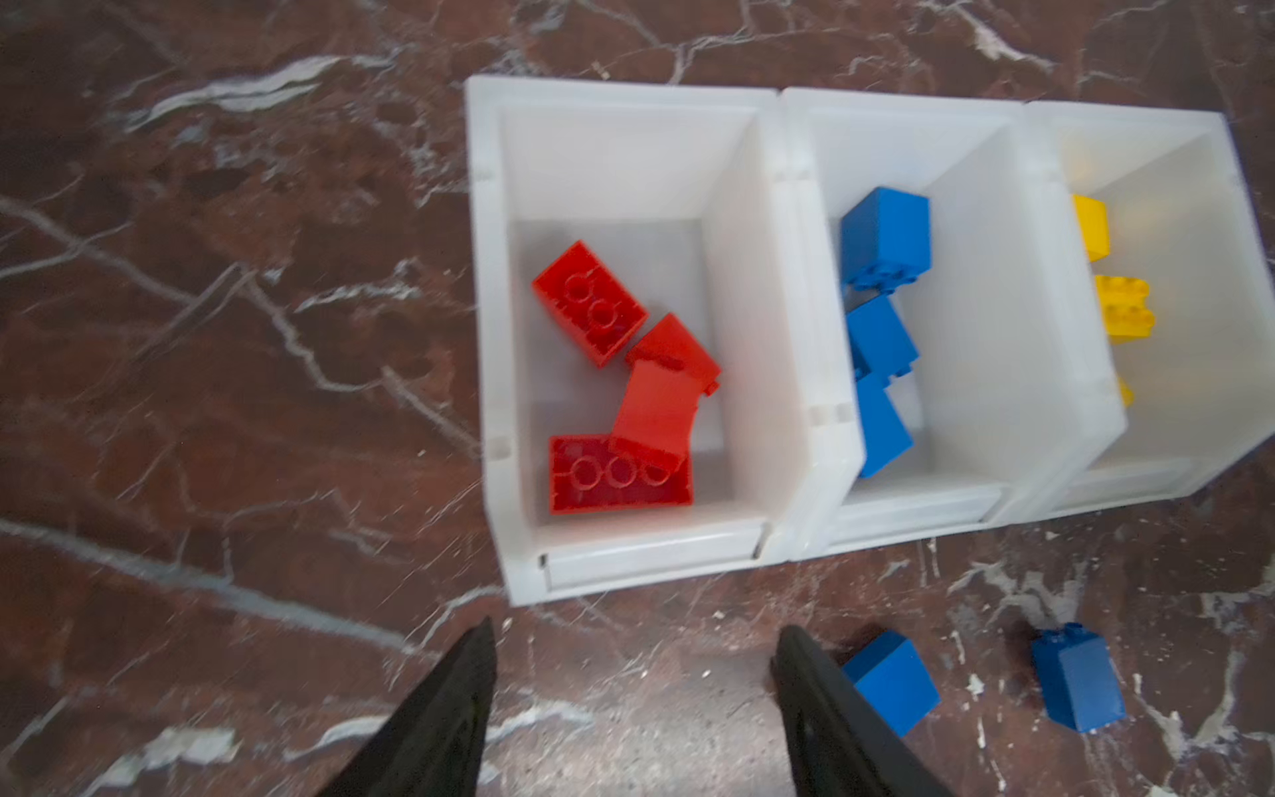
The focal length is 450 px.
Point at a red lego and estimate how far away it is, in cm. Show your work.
Position in the image: (586, 300)
Edge pixels: (553, 264), (625, 343)
Size in the image = √((625 − 553)² + (343 − 264)²) = 107 px
Physical size ≈ 4.9 cm
Depth = focal length × physical size ÷ size in the image = 450 × 4.9 ÷ 107 = 20.6 cm
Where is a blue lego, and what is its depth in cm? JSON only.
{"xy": [1069, 654], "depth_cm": 23.5}
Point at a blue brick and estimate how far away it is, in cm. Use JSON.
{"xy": [887, 222], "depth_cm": 23.3}
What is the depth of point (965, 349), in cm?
22.8
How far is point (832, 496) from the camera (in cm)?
17.1
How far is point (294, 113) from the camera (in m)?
0.22
